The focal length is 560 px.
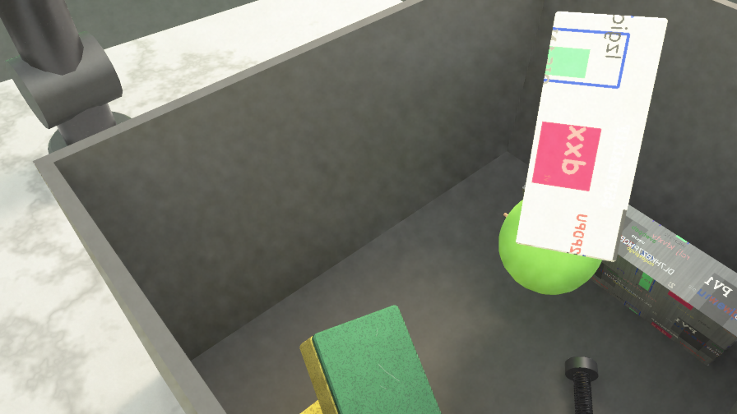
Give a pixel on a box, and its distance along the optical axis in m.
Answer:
[589, 131], 0.219 m

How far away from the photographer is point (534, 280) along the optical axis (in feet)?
1.229

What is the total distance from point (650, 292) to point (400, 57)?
0.805 ft

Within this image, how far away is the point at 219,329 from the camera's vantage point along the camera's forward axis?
430 mm

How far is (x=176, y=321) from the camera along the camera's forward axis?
39.0cm

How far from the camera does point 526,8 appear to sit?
45.5cm

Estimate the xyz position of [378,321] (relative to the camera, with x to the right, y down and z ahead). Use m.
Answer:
(0.006, 0.067, 0.329)

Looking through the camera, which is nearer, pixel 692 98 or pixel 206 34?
pixel 692 98

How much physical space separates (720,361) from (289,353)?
331 mm

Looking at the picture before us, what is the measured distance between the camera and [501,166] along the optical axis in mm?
575

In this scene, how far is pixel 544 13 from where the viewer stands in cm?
47.3

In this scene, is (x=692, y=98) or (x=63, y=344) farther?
(x=63, y=344)

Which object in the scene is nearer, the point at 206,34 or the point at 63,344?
the point at 63,344

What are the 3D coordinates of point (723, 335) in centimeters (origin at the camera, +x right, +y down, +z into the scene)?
(23.3, 8.4, 36.8)

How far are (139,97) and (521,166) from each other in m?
0.442

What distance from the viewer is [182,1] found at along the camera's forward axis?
244.4 centimetres

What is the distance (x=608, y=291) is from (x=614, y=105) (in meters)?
0.296

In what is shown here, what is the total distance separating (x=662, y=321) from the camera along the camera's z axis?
429 mm
